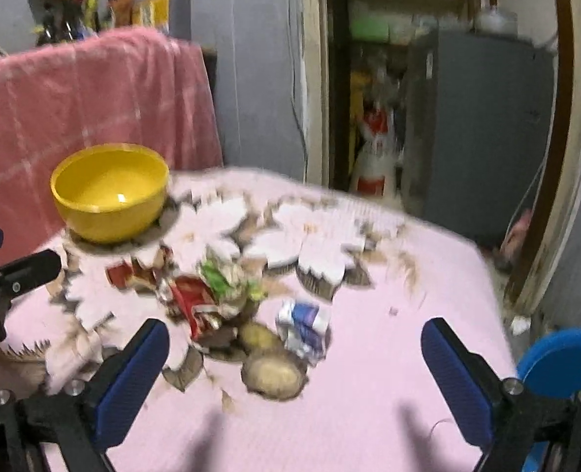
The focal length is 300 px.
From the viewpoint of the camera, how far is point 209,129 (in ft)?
1.973

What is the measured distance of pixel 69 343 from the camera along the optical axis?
171 millimetres

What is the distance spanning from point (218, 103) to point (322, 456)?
72.7 cm

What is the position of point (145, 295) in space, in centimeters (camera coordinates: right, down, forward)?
(-12.3, 5.0, 23.2)

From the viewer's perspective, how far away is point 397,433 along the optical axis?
5.27 inches

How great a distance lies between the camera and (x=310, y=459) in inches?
4.91

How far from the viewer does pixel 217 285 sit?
0.687ft

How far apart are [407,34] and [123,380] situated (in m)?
2.052

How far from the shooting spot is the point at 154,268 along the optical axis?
0.790 ft

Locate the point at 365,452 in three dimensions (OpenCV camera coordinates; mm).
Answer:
(39, 114, 126)

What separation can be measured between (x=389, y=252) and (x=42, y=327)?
1.006 feet

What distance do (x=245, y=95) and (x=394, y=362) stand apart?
65.4cm

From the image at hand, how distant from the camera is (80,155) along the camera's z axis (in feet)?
0.967

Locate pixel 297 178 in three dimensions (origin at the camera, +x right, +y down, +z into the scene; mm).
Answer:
(17, -142, 736)

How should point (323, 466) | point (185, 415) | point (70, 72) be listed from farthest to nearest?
1. point (70, 72)
2. point (185, 415)
3. point (323, 466)

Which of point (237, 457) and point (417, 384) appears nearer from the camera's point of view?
point (237, 457)

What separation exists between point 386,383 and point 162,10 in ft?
2.248

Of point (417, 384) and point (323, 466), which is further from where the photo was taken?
point (417, 384)

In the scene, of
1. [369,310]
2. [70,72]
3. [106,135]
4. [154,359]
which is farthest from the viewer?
[106,135]

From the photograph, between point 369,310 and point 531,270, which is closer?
point 369,310

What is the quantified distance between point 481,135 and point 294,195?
894mm

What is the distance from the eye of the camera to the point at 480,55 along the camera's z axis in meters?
0.723

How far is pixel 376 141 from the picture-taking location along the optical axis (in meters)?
1.463
